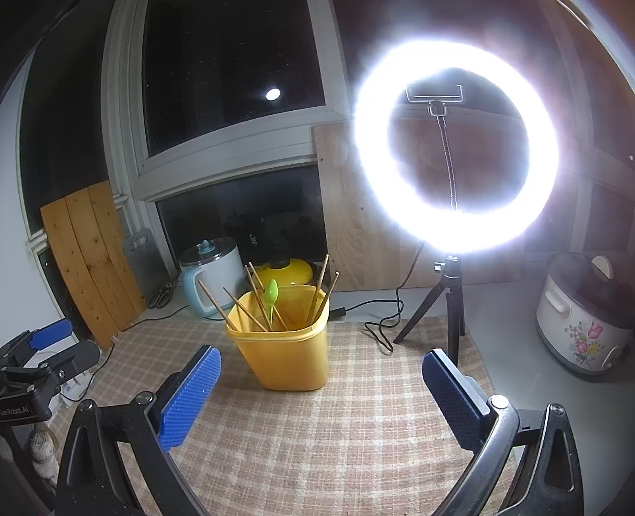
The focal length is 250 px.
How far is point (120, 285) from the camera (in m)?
0.574
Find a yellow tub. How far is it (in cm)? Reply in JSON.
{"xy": [287, 361], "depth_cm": 32.7}
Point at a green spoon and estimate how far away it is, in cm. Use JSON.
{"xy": [270, 296], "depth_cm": 38.0}
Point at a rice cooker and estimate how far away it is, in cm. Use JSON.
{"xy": [212, 262], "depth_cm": 55.5}
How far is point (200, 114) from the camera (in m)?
0.530
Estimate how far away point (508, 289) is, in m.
0.506
